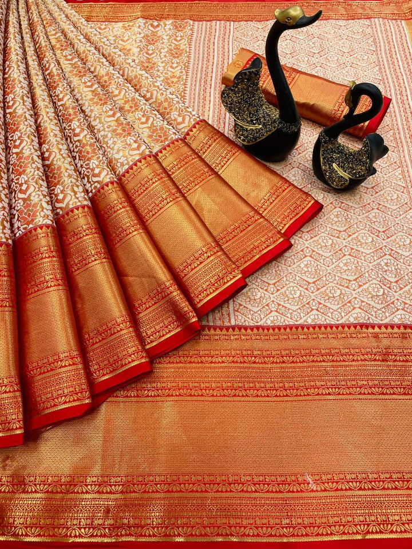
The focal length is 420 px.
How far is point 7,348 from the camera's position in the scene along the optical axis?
921mm

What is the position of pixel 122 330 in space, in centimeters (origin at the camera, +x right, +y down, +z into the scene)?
(-20, 13, 99)

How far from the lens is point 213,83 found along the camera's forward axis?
1696mm

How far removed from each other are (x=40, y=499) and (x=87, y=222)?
649 mm

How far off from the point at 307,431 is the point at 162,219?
2.12 feet

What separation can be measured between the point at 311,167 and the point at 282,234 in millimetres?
382

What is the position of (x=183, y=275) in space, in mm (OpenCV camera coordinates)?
(-58, 2, 1086)

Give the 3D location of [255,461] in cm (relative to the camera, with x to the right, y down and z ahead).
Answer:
(11, 41, 92)

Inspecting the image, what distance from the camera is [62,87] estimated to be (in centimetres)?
138

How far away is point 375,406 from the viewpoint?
0.98 meters

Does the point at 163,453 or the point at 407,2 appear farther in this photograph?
the point at 407,2

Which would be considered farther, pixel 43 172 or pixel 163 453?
pixel 43 172

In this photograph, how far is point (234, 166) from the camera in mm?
1314

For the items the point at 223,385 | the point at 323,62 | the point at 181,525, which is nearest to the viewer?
the point at 181,525

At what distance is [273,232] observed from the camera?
1162 mm

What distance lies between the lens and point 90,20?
78.7 inches

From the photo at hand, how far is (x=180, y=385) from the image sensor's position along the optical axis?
1.01 m

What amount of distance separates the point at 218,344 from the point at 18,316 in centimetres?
49

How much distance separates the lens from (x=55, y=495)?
885mm

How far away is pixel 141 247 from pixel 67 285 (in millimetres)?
202

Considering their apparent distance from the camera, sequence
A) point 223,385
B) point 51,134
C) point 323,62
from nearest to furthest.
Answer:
1. point 223,385
2. point 51,134
3. point 323,62

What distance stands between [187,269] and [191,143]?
1.64 feet

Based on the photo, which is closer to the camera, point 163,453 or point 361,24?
point 163,453
